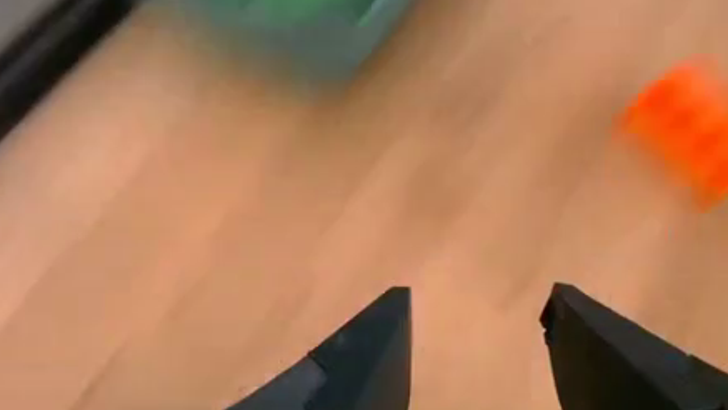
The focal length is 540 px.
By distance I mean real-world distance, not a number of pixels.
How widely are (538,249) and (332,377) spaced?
19.5cm

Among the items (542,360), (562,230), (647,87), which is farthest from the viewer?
(647,87)

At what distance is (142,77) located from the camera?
28.9cm

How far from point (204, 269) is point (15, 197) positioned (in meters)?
0.095

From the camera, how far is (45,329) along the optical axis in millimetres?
243

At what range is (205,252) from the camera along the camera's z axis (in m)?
0.252

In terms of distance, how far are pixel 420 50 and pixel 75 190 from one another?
0.594ft

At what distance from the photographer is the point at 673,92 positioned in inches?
9.81

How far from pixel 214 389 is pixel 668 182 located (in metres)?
0.233

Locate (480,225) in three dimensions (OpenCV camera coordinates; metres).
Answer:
(0.055, 0.010, 0.250)

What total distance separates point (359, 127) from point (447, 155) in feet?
0.151

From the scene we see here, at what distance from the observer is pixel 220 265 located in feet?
0.819

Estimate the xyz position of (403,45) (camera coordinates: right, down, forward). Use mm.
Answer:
(22, -84, 290)

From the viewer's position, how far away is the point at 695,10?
29.2 cm

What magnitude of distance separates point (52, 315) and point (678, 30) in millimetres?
345

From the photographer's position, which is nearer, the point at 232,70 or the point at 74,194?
the point at 74,194

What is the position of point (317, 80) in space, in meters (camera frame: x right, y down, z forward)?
(-0.022, -0.061, 0.273)

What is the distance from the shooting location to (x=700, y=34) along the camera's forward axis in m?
0.286

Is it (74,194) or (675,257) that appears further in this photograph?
(74,194)

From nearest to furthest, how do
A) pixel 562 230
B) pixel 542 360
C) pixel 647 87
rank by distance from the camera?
pixel 542 360 < pixel 562 230 < pixel 647 87

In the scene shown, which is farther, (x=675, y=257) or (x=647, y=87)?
(x=647, y=87)

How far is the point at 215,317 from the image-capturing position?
24.1 centimetres

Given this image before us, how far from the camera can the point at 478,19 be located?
0.295 m
